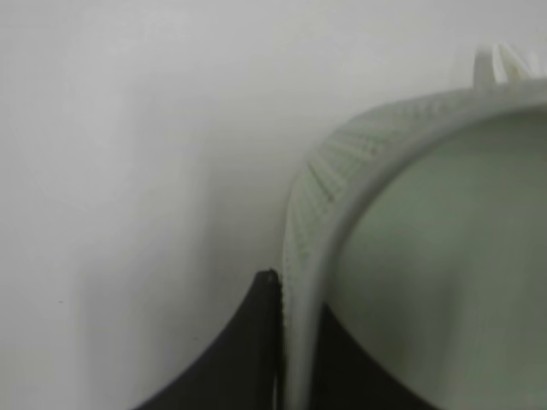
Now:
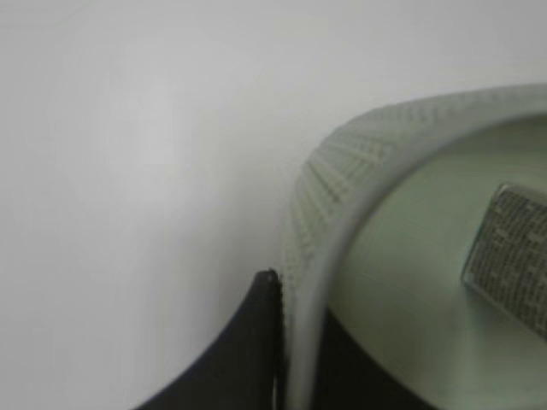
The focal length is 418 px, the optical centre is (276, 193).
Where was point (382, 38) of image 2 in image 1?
out of view
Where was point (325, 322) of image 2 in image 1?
on the gripper
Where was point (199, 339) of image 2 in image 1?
[177, 144]
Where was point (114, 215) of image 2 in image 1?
out of view
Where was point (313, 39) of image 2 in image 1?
out of view
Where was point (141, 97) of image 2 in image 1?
out of view
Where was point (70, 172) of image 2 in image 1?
out of view
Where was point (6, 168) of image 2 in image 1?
out of view
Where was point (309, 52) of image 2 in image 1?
out of view
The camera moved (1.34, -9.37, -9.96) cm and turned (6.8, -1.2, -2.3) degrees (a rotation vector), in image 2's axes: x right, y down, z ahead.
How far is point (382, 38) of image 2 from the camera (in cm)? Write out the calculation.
Same point in image 1: out of view, so can't triangulate
Estimated depth ≈ 27.6 cm
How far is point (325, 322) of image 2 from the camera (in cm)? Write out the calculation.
Same point in image 1: it moves with the camera, so can't triangulate
Estimated depth ≈ 8.9 cm
